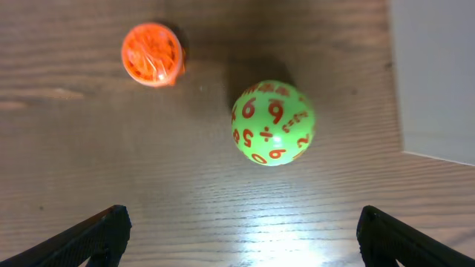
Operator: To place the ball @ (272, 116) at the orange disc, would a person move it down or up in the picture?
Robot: up
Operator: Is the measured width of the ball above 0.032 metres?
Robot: yes
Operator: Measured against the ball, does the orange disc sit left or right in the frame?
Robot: left
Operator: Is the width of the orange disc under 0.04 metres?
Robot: no
